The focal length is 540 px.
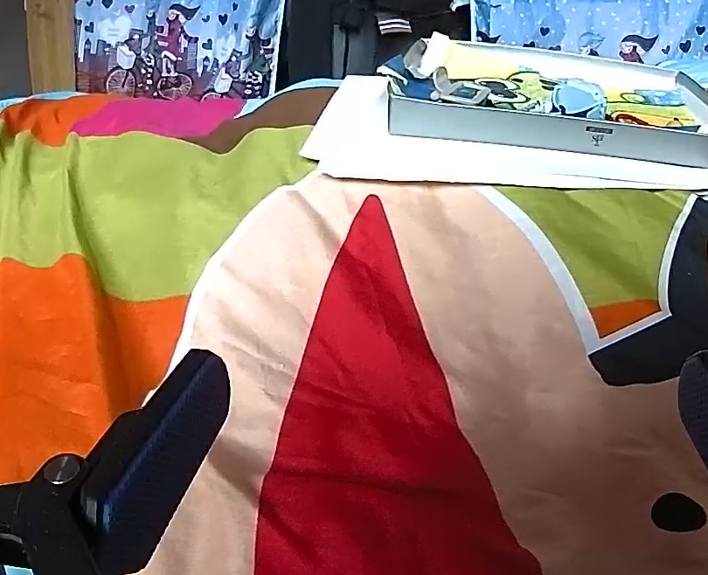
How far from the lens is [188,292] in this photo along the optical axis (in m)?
0.35

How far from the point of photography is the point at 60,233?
39.5cm

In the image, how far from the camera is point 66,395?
0.26 m

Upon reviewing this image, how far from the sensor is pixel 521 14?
0.96m

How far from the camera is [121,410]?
269 mm

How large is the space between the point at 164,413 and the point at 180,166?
410 mm

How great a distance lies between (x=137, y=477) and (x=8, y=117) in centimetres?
71.2

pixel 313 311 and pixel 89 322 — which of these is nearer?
pixel 89 322

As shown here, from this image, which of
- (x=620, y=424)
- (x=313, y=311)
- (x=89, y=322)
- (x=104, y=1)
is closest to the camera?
(x=620, y=424)

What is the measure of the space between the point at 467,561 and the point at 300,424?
126mm

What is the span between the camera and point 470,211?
0.39m

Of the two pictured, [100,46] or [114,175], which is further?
[100,46]

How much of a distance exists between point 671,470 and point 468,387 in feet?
0.45

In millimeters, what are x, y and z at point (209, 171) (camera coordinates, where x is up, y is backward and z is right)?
(98, -456, -130)

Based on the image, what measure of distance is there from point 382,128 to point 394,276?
0.517ft

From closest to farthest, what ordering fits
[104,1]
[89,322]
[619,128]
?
[89,322] < [619,128] < [104,1]

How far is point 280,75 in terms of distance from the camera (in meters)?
1.17

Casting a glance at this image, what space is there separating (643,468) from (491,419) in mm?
98

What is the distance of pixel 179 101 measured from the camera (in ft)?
2.25

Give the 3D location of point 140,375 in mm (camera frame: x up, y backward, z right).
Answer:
(-58, -314, -134)

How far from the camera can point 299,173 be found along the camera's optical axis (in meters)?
0.42

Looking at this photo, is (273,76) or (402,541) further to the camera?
(273,76)

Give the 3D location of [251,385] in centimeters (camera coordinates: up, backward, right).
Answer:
(-5.9, -31.4, -6.2)
